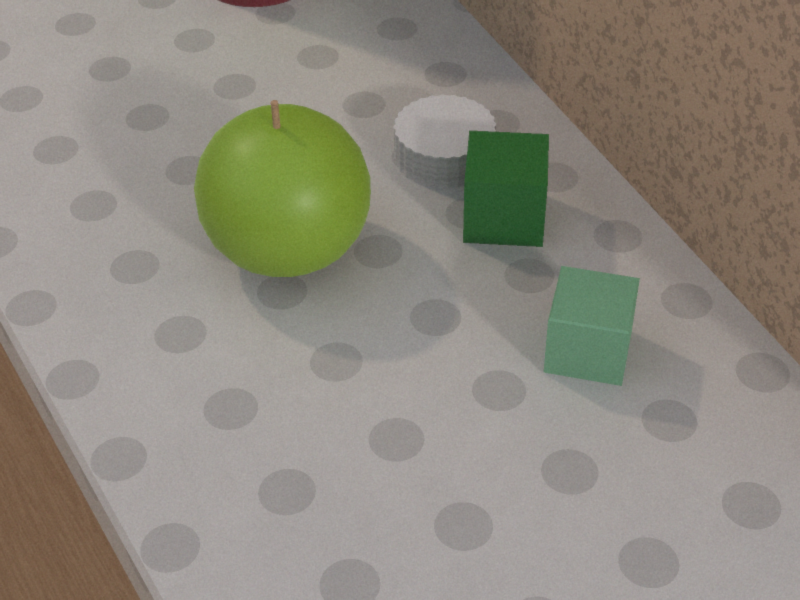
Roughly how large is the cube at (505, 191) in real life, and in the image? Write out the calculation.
Actual size ~ 4.1 cm
Edges: (503, 244), (508, 132)
Apparent size = sqrt((508 - 503)**2 + (244 - 132)**2) = 112 px
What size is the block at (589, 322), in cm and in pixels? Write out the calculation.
Actual size ~ 3.5 cm
Edges: (581, 378), (598, 272)
Apparent size = sqrt((598 - 581)**2 + (378 - 272)**2) = 107 px
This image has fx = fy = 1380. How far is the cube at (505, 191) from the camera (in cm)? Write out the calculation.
Depth = focal length * actual size / apparent size = 1380 * 4.1 / 112 = 50.5 cm
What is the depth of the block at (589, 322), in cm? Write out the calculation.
Depth = focal length * actual size / apparent size = 1380 * 3.5 / 107 = 45.1 cm
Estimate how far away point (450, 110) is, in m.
0.537
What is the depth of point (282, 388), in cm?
45.7
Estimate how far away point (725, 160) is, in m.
0.461
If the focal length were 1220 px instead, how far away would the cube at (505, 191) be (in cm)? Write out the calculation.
Depth = focal length * actual size / apparent size = 1220 * 4.1 / 112 = 44.7 cm
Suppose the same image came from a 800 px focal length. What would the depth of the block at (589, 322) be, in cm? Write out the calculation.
Depth = focal length * actual size / apparent size = 800 * 3.5 / 107 = 26.2 cm
